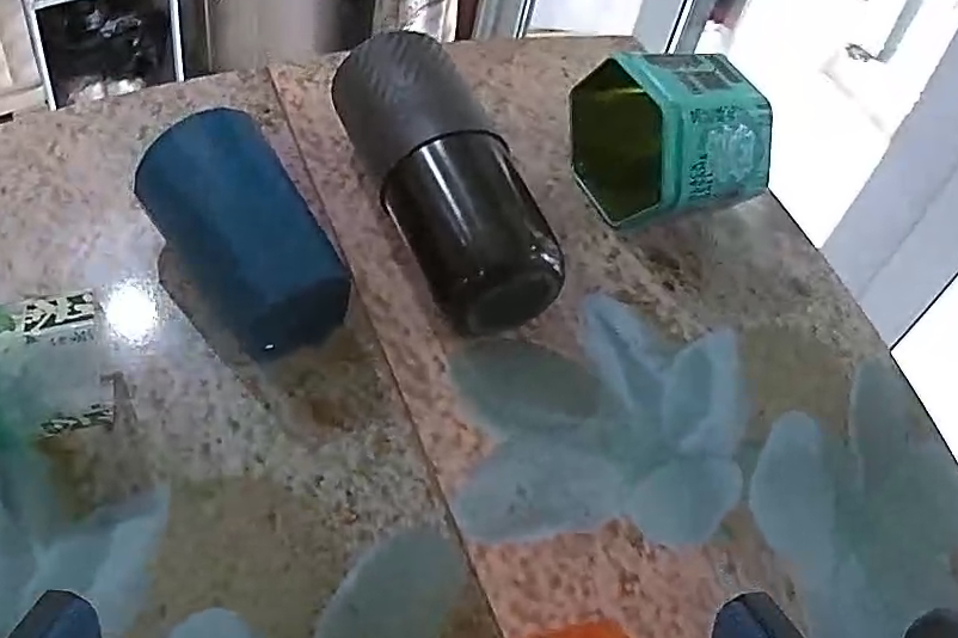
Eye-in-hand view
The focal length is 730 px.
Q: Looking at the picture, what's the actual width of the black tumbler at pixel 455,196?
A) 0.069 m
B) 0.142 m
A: A
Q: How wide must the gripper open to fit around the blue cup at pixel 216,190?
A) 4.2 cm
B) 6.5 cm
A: B
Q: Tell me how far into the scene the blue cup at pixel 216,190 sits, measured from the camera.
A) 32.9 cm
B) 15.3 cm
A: A
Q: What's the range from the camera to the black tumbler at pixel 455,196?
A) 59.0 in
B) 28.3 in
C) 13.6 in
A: C
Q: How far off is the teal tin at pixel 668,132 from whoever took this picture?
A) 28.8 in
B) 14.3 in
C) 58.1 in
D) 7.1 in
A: B
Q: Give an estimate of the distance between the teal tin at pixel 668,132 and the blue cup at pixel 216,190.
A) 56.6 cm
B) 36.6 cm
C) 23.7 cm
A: C
